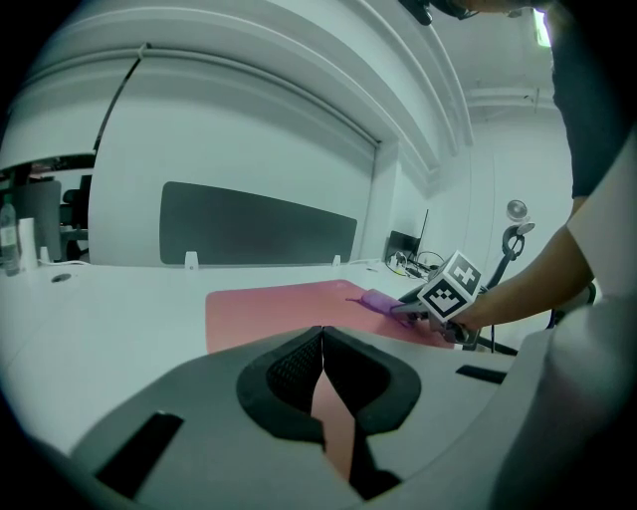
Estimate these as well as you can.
[request] Can you tell how far the cloth at (380,302) is from the camera (inches)?
[reply] 13
[request] Point (256,304) is it farther from camera than point (247,209)?
[reply] No.
[request] Distance of point (311,242) relative to the cloth at (380,302) (inches)?
[reply] 15
[request] Is point (311,242) nearer the camera than point (358,242) is?
[reply] Yes.
[request] What is the Euclidean distance between point (256,304) and point (286,331) (inches)?
[reply] 4
